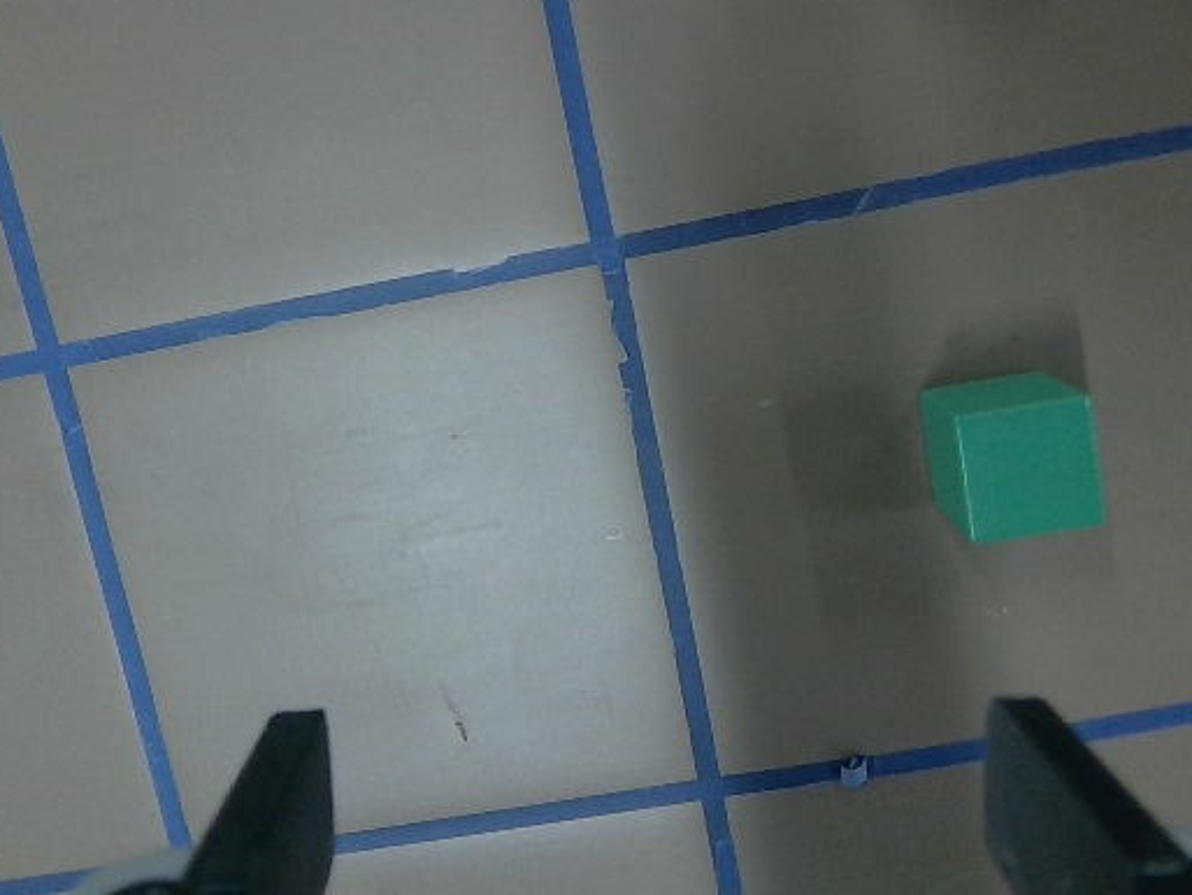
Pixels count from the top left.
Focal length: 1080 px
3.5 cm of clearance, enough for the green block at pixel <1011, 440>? No
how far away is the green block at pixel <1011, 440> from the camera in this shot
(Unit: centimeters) 38.8
